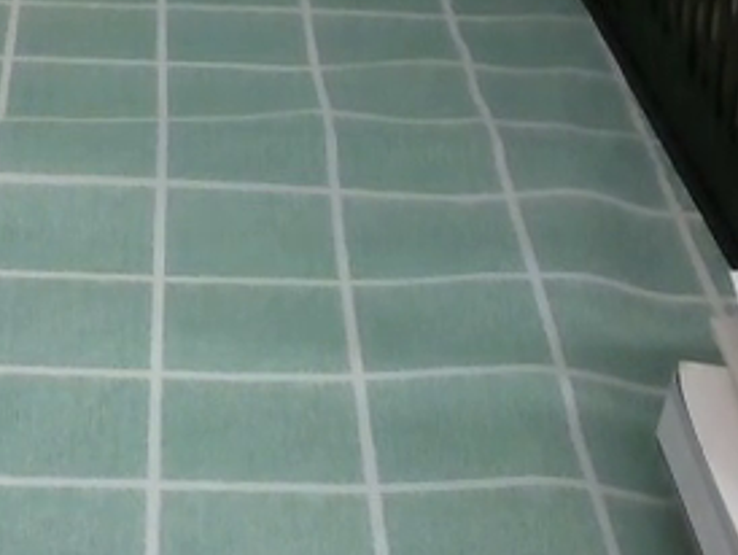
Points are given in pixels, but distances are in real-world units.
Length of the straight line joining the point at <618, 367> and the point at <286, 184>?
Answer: About 11.1cm.
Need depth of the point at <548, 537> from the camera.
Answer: About 35.1cm.
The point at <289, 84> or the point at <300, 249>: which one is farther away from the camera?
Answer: The point at <289, 84>.
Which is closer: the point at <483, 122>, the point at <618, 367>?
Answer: The point at <618, 367>.
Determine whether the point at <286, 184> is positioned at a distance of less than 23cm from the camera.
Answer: No.
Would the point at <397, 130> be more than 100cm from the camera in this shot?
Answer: No.
